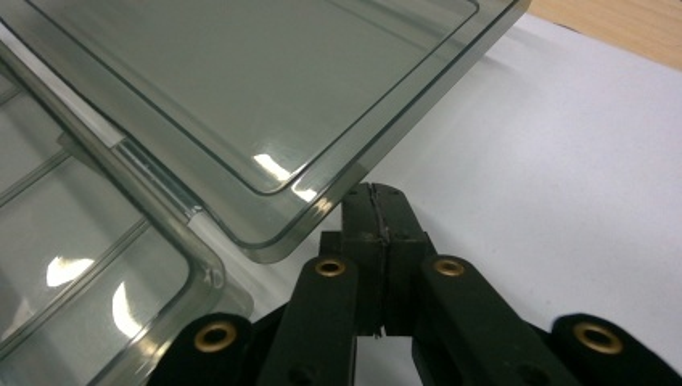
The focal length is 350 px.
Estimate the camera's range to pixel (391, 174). 4 inches.
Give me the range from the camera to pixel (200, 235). 4 inches.
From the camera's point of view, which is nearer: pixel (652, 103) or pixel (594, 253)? Pixel (594, 253).
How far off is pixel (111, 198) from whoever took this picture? 5 inches.
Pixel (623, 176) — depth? 5 inches.
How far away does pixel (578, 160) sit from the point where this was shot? 5 inches.
